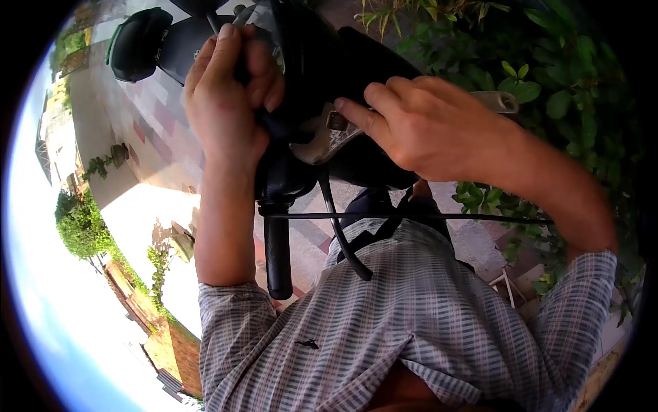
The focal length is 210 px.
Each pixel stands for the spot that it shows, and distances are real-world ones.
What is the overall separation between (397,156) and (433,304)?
168 millimetres

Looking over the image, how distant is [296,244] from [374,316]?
6.114 ft

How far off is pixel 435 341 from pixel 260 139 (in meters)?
0.25

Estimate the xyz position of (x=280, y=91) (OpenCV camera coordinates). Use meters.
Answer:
(-0.043, -0.099, 0.154)

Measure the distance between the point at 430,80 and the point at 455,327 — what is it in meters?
0.23

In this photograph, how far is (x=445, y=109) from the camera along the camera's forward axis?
0.406ft

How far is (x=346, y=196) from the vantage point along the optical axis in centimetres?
150.0

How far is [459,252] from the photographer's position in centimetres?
137.9

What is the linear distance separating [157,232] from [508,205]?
14.581 feet

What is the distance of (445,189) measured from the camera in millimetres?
1223

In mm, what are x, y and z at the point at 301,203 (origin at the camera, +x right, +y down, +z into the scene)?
(-244, -46, 1684)

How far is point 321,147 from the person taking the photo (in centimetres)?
19.6

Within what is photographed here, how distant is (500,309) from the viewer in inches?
6.60

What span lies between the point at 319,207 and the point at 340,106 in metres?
1.45

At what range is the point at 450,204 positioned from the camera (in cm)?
120.0

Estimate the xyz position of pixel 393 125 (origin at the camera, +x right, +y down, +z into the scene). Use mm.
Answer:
(46, -62, 143)

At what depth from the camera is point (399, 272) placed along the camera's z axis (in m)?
0.28

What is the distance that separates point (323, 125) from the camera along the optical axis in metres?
0.20
